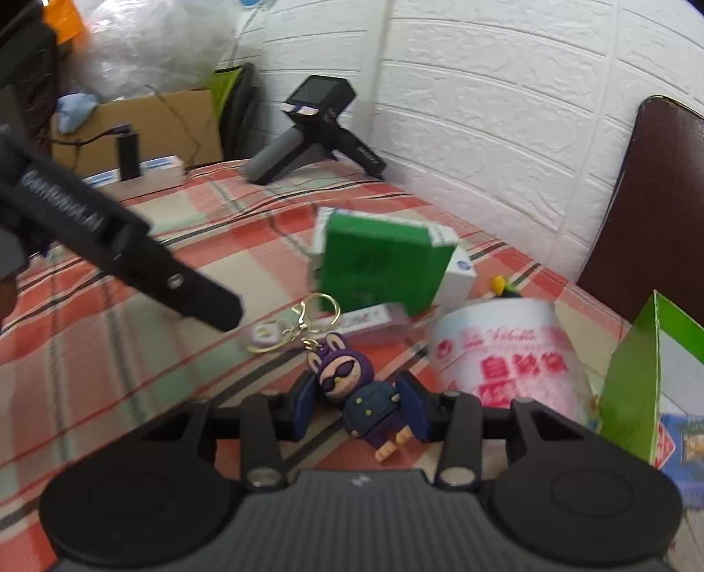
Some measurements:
[INFO] the green-and-white cardboard box at [383, 260] minus the pink-printed white tissue pack at [511, 361] depth (cm): 3
[INFO] the red plaid tablecloth at [132, 352] z distance from camera (cm): 15
[INFO] the red plaid tablecloth at [132, 352] ↔ the spot at pixel [275, 341] distance (cm): 9
[INFO] the spot at pixel [275, 341] camera depth (cm): 18
[INFO] sensor-to-spot at pixel [639, 326] distance (cm): 17
